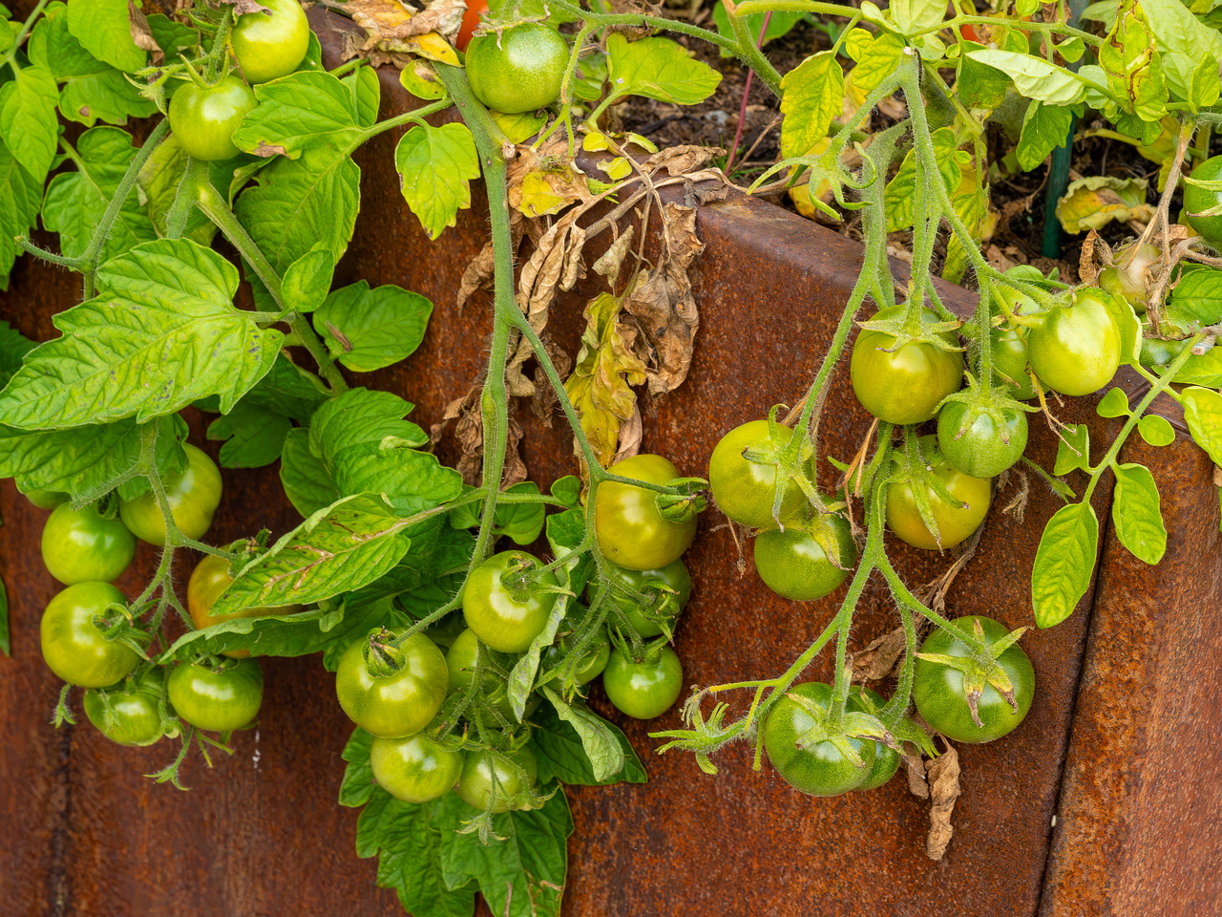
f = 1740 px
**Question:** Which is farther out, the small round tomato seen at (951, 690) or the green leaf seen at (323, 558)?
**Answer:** The green leaf

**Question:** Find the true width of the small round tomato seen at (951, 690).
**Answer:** Around 4.1 cm

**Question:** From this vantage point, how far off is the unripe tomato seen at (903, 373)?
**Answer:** Around 53.1 cm

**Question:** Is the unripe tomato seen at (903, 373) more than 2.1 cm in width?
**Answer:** Yes

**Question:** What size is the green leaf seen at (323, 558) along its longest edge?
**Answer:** Around 8.0 cm

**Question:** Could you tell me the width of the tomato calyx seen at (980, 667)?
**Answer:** Around 3.6 cm

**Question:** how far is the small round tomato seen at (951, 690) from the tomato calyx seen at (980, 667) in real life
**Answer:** Around 1.9 cm

